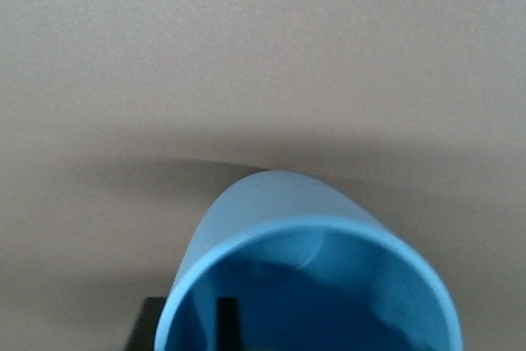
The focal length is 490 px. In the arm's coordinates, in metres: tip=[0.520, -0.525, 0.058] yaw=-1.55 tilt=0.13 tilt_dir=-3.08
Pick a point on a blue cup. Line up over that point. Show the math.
Blue cup: pixel (310, 307)
Spot straight below the gripper: (189, 326)
Gap right in the picture ~ 0.048 m
Gap up in the picture ~ -0.016 m (measured parallel to the ground, though from here the point appears above the landing spot)
Picture right, in the arm's axes = (cos(yaw), sin(yaw)) = (cos(-1.55), sin(-1.55)) = (0.021, -1.000)
Picture up, in the arm's axes = (-sin(yaw), cos(yaw)) = (1.000, 0.021)
Move = gap right * picture right + gap up * picture up = 0.048 * (0.021, -1.000) + (-0.016) * (1.000, 0.021) = (-0.015, -0.048) m
Goal = tip + move = (0.520, -0.525) + (-0.015, -0.048) = (0.505, -0.573) m
Distance to move = sqrt((-0.015)**2 + (-0.048)**2) = 0.050 m
Already lined up (within 0.02 m)? 0.050 >= 0.02, so no
